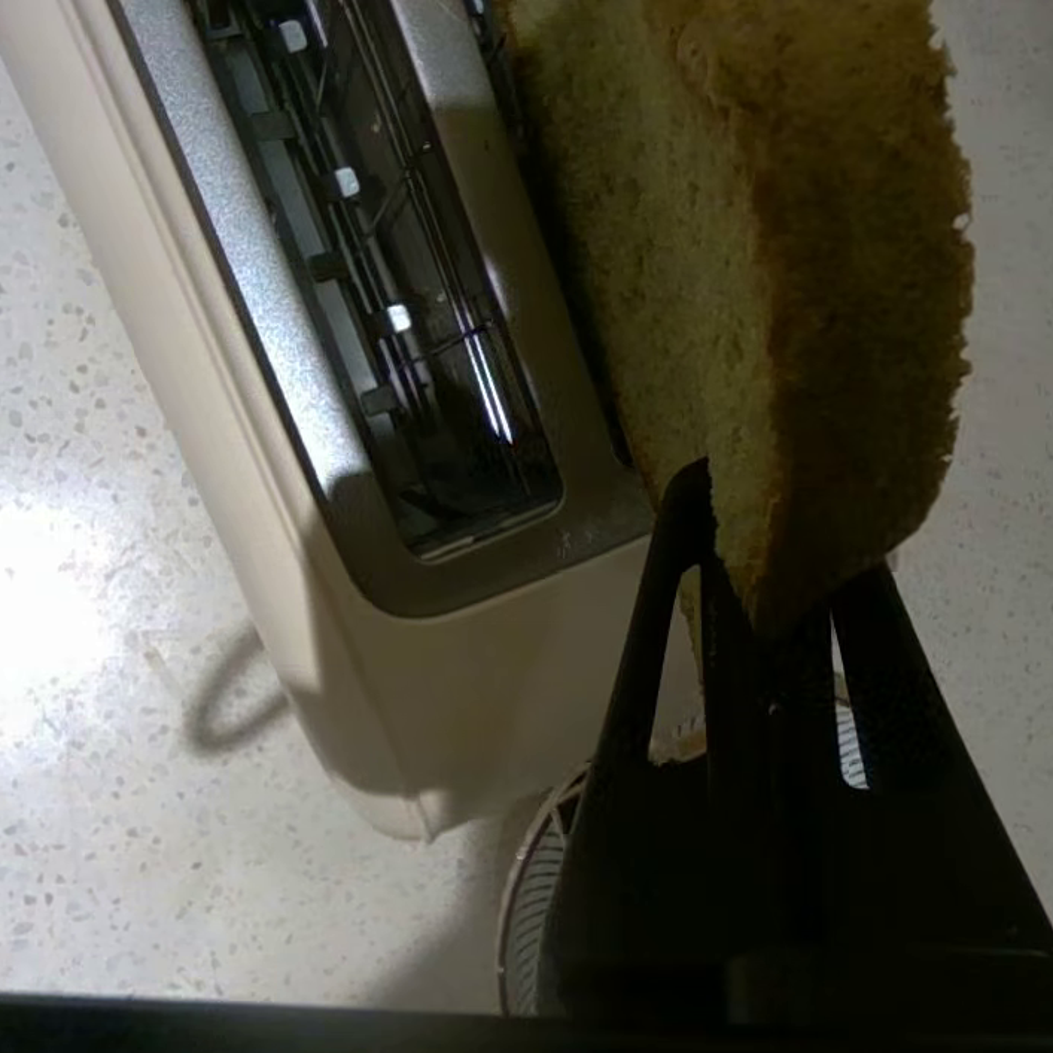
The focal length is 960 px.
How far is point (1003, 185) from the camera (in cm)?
40.4
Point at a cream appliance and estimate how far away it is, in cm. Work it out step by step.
Position in the image: (277, 131)
Opposite edges: (176, 433), (552, 266)
Size in the image = √((552 − 176)² + (433 − 266)²) = 411 px
Physical size ≈ 6.7 cm
Distance from the camera = focal length × physical size / size in the image = 960 × 6.7 / 411 = 15.6 cm
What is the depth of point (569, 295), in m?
0.169
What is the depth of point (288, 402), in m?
0.153
